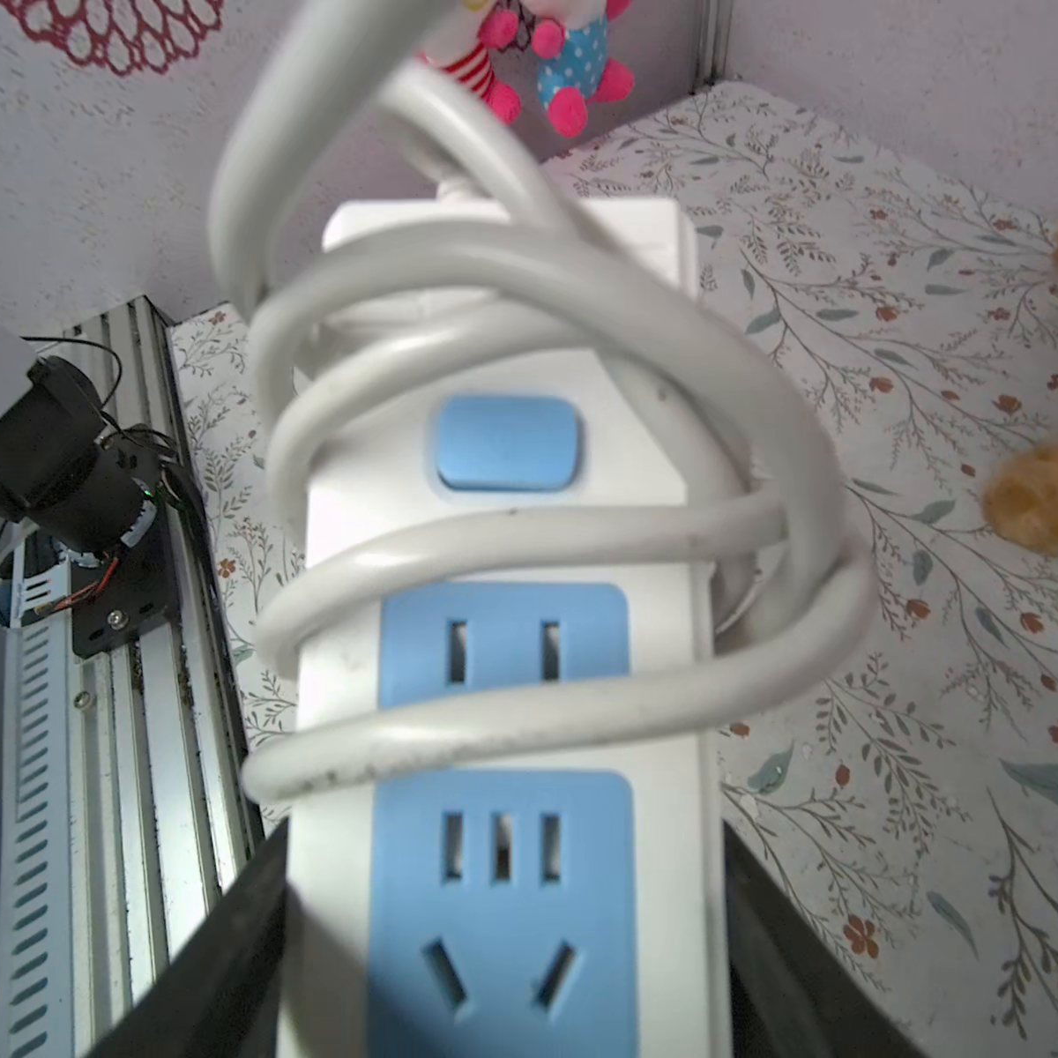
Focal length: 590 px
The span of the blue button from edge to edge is 1.2 cm.
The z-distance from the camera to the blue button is 8.0 cm.
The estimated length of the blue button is 1.9 cm.
